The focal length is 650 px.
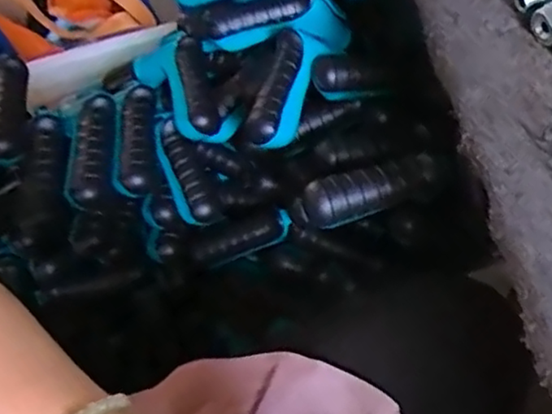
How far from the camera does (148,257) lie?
0.696 meters

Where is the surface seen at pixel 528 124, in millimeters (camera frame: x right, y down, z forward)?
(138, -45, 338)

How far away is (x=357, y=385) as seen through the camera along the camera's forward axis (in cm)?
41.2

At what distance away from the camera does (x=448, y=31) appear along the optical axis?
1.284 ft

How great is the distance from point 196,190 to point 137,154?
0.202 ft

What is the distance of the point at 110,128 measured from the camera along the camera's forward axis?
0.615 metres

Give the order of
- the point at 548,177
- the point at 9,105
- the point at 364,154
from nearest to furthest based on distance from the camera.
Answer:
the point at 548,177 → the point at 364,154 → the point at 9,105

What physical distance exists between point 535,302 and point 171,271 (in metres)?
0.464

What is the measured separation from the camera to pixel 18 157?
1.977ft

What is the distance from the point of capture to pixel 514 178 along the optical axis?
0.325 metres

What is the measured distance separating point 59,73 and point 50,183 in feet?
0.972

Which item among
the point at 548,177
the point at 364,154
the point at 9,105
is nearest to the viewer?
the point at 548,177

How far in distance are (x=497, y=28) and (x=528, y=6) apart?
0.88 inches

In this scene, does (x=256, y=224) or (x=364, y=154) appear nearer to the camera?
(x=364, y=154)

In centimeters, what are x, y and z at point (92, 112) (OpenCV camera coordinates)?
(-16.6, -8.8, 63.0)

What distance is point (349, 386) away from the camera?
412 mm

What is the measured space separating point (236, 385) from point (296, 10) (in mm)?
341

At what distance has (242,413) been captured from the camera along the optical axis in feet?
1.385

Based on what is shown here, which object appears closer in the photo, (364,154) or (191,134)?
(364,154)

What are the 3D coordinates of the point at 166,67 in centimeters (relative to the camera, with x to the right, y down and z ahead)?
(-10.6, -14.1, 67.0)

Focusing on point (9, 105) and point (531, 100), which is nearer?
point (531, 100)

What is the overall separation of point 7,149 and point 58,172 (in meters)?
0.045

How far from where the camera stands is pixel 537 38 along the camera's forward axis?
36.5 cm
